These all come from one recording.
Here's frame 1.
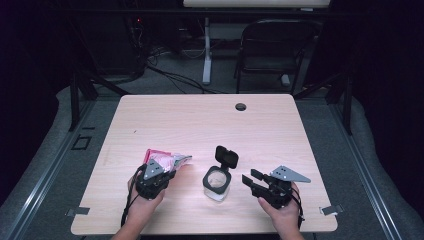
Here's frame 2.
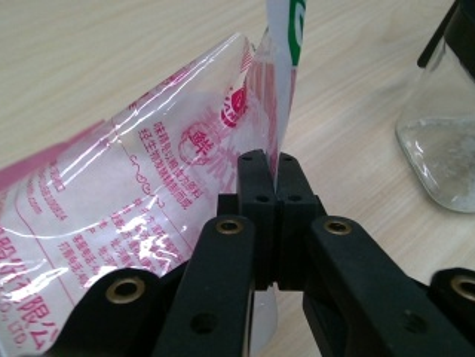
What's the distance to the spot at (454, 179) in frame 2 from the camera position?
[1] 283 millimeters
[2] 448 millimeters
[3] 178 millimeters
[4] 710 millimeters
[3] 178 millimeters
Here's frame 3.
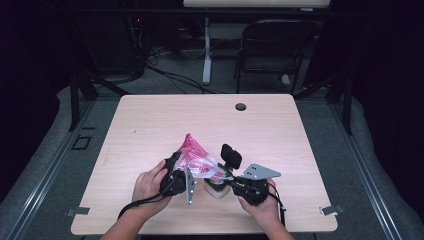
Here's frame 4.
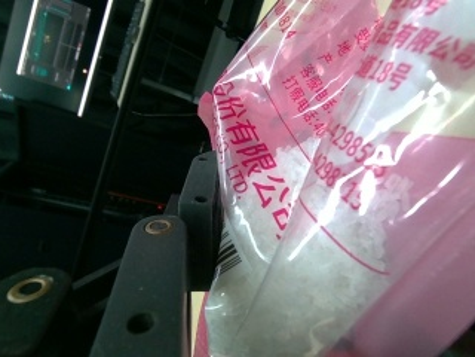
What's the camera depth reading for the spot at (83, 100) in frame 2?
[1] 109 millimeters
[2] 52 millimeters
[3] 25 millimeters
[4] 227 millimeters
[4] 227 millimeters
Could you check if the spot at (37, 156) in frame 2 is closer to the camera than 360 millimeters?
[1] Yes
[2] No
[1] Yes
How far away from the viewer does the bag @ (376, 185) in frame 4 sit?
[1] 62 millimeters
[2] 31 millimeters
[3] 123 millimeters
[1] 62 millimeters
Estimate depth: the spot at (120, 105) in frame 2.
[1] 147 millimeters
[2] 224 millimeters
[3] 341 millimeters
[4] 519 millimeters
[2] 224 millimeters
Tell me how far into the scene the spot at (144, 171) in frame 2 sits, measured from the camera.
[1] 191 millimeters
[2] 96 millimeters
[1] 191 millimeters
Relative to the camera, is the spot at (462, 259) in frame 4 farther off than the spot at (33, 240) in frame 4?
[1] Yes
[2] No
[2] No
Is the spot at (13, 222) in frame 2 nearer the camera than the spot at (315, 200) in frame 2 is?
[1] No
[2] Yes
[1] No
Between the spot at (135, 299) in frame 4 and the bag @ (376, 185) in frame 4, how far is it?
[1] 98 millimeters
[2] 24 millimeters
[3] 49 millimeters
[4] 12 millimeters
[3] 49 millimeters
